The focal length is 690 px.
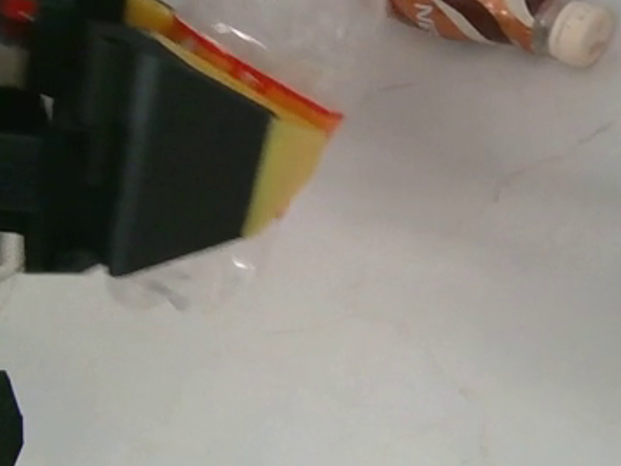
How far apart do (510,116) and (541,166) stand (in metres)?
0.040

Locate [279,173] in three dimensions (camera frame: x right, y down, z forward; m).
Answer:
(-0.008, -0.016, 0.186)

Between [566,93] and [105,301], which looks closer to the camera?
[566,93]

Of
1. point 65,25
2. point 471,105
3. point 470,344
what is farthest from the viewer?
point 471,105

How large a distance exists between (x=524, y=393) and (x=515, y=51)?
7.79 inches

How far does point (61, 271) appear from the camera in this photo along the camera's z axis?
0.177 meters

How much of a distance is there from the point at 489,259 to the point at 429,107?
11.2 cm

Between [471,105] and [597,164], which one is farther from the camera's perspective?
[471,105]

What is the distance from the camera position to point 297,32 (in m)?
0.202

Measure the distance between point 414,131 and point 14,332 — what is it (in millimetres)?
317

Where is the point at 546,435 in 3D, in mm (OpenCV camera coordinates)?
(94, 80, 276)

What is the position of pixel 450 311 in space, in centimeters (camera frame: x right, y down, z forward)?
(6.7, 3.6, 32.6)

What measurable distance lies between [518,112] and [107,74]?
0.262 m

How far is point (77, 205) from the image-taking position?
172 millimetres

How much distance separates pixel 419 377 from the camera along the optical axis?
1.044 ft

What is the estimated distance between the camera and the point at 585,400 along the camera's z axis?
0.275m

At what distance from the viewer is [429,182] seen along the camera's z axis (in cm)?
37.1

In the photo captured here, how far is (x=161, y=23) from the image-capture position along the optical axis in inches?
8.48

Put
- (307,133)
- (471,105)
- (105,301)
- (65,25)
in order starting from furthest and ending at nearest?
(105,301) > (471,105) > (307,133) > (65,25)

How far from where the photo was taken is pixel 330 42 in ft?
0.669

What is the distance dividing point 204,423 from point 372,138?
0.605 ft

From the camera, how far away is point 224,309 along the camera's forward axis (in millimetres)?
405
